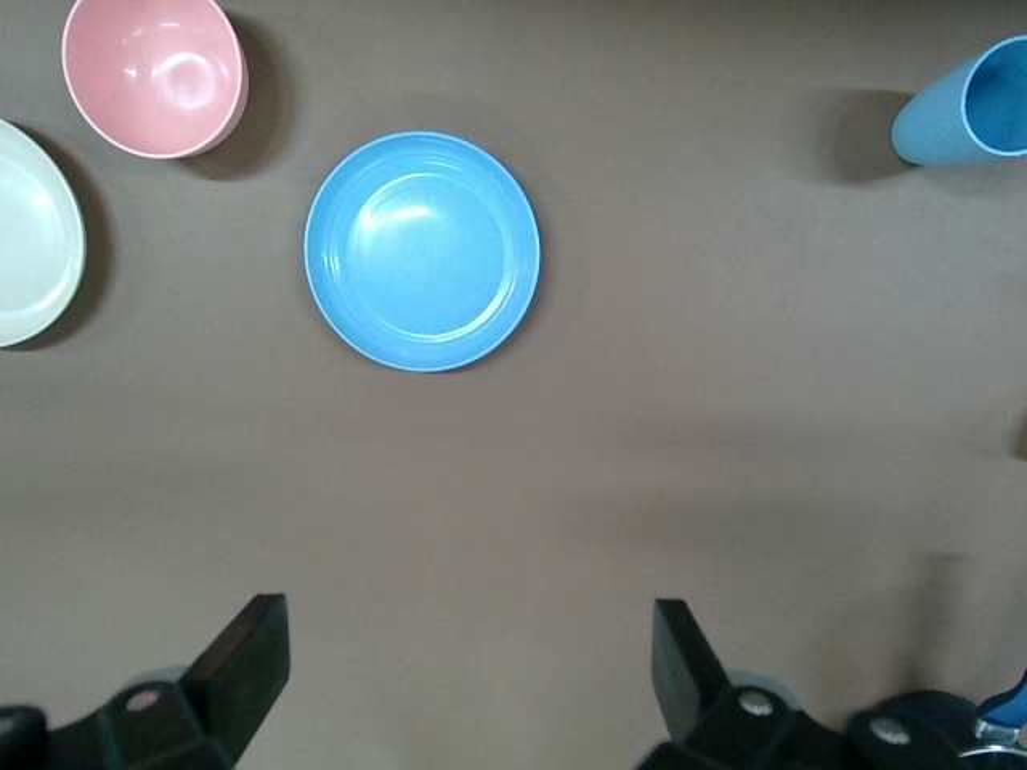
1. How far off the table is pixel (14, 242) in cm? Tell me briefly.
Measured up from the table, pixel (14, 242) is at 1.5 cm.
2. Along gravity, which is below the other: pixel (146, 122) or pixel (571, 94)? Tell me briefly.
The one that's lower is pixel (571, 94).
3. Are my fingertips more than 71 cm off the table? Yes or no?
No
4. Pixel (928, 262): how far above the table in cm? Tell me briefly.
Relative to the table, the height of pixel (928, 262) is 0.0 cm.
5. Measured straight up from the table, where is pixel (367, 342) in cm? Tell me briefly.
Pixel (367, 342) is 1.5 cm above the table.
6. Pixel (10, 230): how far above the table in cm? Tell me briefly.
Pixel (10, 230) is 1.6 cm above the table.
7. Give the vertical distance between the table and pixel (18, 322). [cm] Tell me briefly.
Measured up from the table, pixel (18, 322) is at 1.9 cm.
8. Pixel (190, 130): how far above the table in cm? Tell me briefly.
Pixel (190, 130) is 1.8 cm above the table.
